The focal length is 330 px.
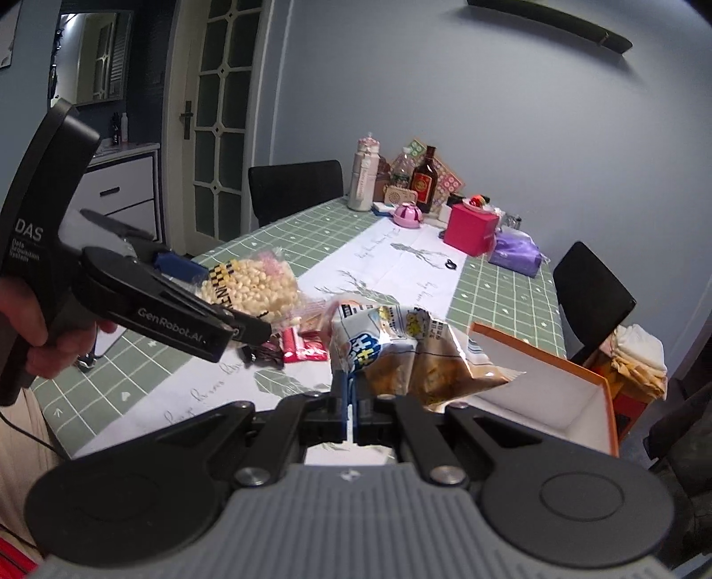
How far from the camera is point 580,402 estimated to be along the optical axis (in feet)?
1.197

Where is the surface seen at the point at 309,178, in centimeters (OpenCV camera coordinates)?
(-14.3, -41.6, 108.7)

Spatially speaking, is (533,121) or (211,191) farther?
(211,191)

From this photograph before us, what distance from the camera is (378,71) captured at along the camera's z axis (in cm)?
105.4

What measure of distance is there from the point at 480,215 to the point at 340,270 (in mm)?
441

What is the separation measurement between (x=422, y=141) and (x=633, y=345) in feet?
3.431

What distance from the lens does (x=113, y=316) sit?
11.7cm

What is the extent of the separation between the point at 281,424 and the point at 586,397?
1.479 feet

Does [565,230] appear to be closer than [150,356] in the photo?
No

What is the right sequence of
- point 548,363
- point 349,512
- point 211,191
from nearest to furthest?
point 349,512
point 548,363
point 211,191

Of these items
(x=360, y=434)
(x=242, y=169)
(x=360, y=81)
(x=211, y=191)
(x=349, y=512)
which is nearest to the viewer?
(x=349, y=512)

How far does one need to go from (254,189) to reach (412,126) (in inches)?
24.86

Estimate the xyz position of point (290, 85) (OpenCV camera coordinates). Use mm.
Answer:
(-265, -935, 1224)

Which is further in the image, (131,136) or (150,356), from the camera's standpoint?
(131,136)

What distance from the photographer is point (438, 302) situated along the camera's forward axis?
0.661 meters

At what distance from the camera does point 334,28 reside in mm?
1026

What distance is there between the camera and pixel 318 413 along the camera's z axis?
9.2 cm

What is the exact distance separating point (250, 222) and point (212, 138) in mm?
598

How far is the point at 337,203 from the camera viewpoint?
1119mm

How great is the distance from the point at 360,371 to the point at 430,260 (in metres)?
0.730

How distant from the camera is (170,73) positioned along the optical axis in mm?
1407

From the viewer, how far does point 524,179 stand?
1.012 metres

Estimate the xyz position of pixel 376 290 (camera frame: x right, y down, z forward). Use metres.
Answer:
(0.049, -0.020, 0.661)
